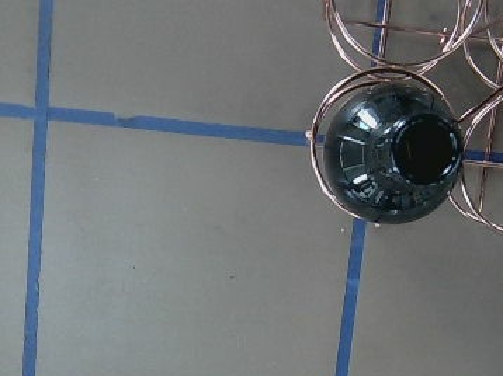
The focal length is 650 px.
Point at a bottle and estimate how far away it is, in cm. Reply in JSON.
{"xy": [394, 145], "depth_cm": 23.3}
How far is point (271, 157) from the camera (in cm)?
48.6
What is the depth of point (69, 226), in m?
0.49
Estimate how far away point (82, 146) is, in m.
0.48
